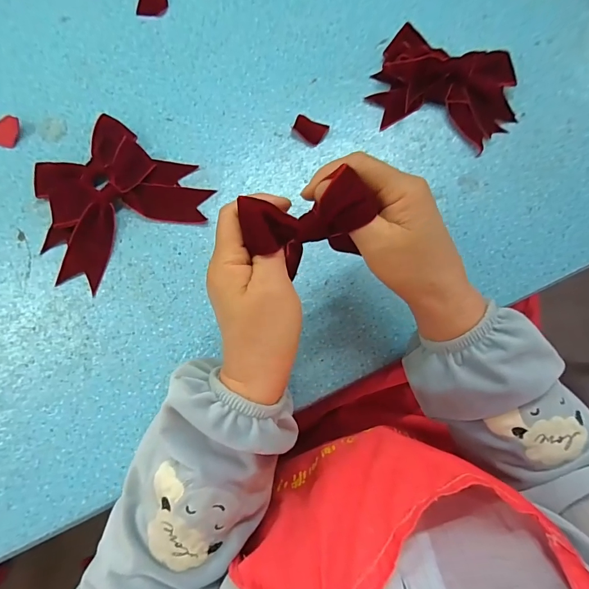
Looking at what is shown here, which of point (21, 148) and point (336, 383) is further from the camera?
point (21, 148)

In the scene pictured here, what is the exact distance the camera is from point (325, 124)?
39.9 cm

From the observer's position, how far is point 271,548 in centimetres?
24.7

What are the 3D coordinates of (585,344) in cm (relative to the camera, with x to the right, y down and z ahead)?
(108.3, 18.7, 141.9)

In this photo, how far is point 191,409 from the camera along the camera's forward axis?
233mm

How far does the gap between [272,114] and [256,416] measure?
31.3cm

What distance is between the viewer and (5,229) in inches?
14.83

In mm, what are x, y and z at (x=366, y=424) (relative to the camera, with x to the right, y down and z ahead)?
(83, 150, 439)

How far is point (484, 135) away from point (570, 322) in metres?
1.382

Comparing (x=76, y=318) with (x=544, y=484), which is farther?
(x=76, y=318)

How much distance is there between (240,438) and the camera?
232 mm

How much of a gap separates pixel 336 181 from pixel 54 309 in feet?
0.971

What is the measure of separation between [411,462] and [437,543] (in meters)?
0.045

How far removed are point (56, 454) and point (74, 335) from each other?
0.105 meters

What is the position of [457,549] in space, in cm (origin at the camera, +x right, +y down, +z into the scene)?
(9.1, 14.2, 21.3)

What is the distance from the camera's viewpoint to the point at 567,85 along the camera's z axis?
1.329 feet

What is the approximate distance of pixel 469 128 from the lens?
396 millimetres

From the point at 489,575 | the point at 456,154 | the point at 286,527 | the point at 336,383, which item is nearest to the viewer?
the point at 489,575

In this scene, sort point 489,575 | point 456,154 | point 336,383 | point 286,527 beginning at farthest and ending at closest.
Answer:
1. point 456,154
2. point 336,383
3. point 286,527
4. point 489,575

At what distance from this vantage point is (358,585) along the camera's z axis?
0.651 feet

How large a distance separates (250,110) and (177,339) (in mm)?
250

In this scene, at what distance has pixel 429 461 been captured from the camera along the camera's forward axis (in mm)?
242

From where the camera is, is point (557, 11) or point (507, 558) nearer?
point (507, 558)
